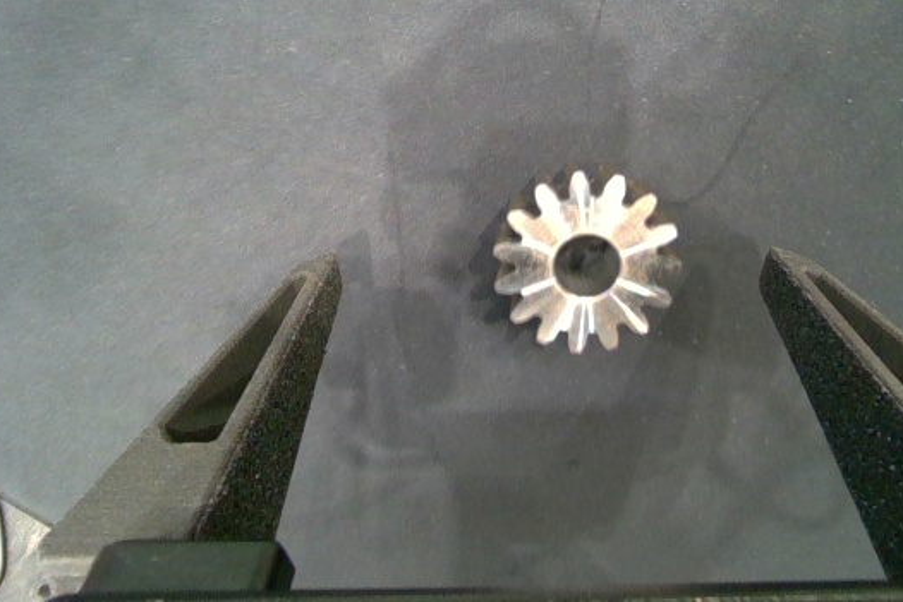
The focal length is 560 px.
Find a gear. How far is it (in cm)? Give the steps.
Position in the image: (584, 259)
Edges: (493, 253), (660, 270)
Size in pixels = √((660 − 493)² + (270 − 253)²) = 168 px
Physical size ≈ 4.0 cm
Distance = focal length × physical size / size in pixels = 560 × 4.0 / 168 = 13.3 cm
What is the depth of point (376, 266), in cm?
15.2
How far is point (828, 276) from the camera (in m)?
0.110
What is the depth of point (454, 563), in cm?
18.6
